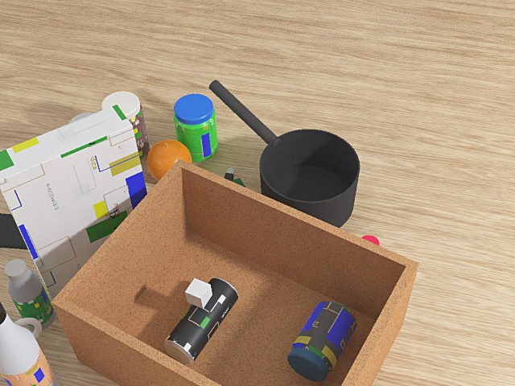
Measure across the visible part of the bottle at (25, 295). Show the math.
Physical size ≈ 4.5 cm
Edges: (14, 301), (42, 287)
Size in pixels = sqrt((42 - 14)^2 + (301 - 287)^2) = 31 px
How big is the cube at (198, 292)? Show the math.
Physical size ≈ 3.7 cm
Edges: (193, 304), (203, 282)
Size in pixels = sqrt((203 - 193)^2 + (304 - 282)^2) = 24 px
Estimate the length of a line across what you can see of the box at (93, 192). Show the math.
Physical size ≈ 19.3 cm
Edges: (18, 228), (141, 171)
Size in pixels = sqrt((141 - 18)^2 + (228 - 171)^2) = 136 px
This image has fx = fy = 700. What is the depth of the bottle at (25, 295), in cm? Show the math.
Distance from the camera = focal length * physical size / size in pixels = 700 * 4.5 / 31 = 101.6 cm
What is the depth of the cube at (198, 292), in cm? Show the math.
Distance from the camera = focal length * physical size / size in pixels = 700 * 3.7 / 24 = 107.9 cm
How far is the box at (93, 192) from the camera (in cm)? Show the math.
Distance from the camera = focal length * physical size / size in pixels = 700 * 19.3 / 136 = 99.3 cm
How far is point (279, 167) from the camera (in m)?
1.288
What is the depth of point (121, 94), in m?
1.273
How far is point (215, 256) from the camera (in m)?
1.182
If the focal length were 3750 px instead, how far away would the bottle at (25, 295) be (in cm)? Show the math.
Distance from the camera = focal length * physical size / size in pixels = 3750 * 4.5 / 31 = 544.4 cm
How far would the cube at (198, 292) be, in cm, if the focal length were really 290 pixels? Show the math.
Distance from the camera = focal length * physical size / size in pixels = 290 * 3.7 / 24 = 44.7 cm
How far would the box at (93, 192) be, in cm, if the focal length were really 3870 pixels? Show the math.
Distance from the camera = focal length * physical size / size in pixels = 3870 * 19.3 / 136 = 549.2 cm
